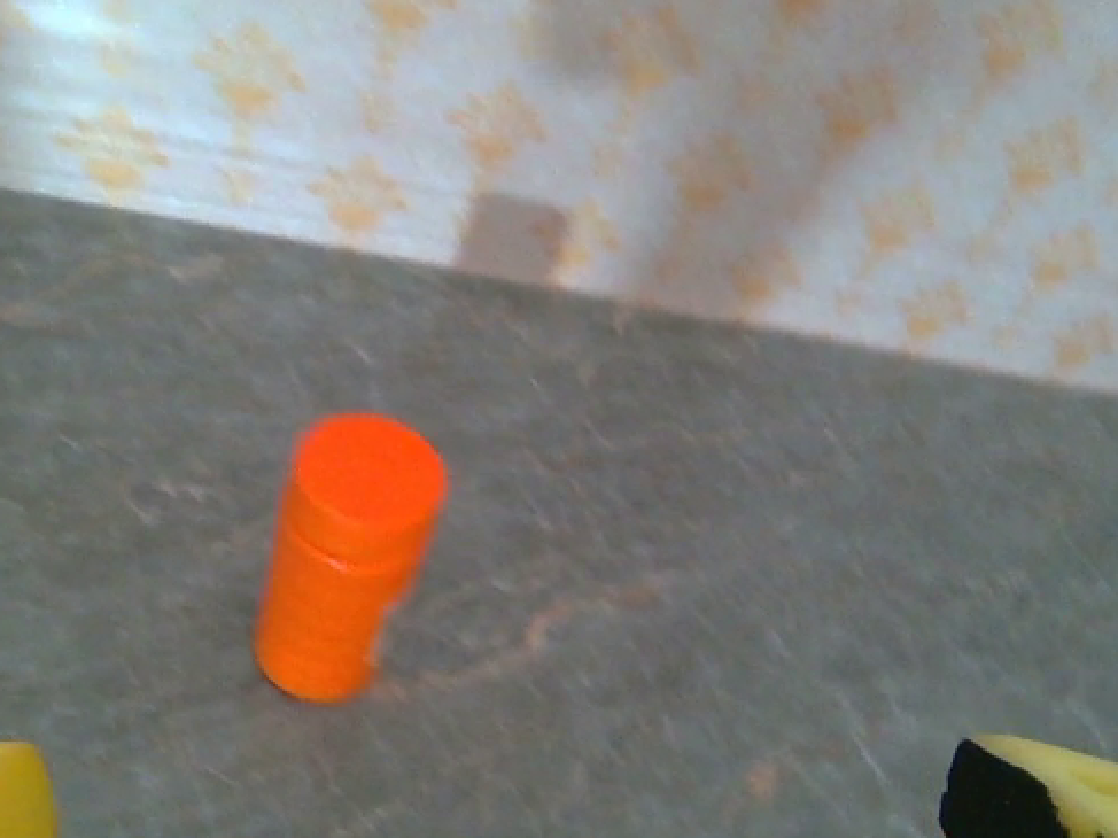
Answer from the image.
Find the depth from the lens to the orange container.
About 0.291 m.
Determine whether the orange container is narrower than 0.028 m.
No.
